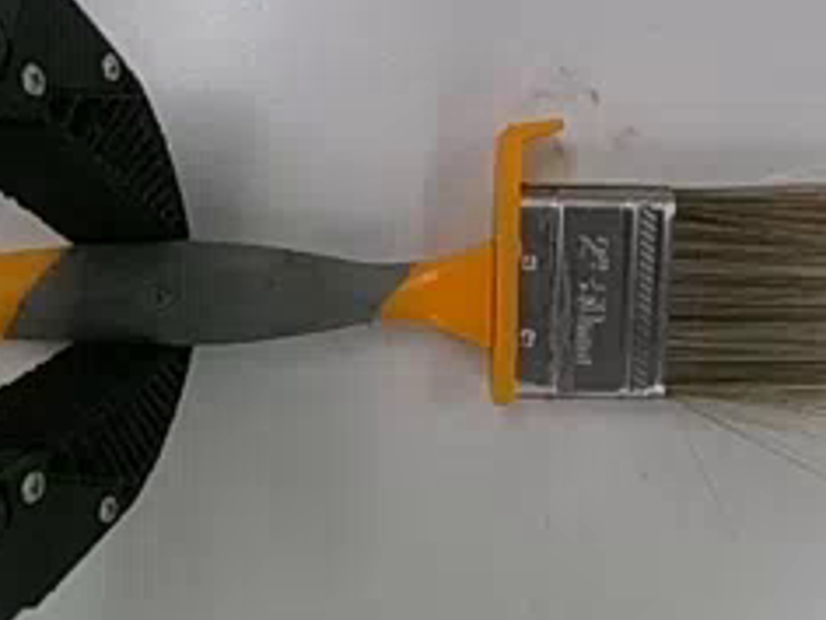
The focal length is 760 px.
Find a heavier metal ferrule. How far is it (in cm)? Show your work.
Location: (596, 292)
Opposite edges: (594, 399), (599, 189)
Size in the image = sqrt((599 - 594)**2 + (399 - 189)**2) = 210 px
True size ~ 4.7 cm
Depth = focal length * true size / size in the image = 760 * 4.7 / 210 = 17.0 cm
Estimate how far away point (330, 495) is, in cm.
19.2
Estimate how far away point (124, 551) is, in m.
0.19
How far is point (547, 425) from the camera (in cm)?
19.1
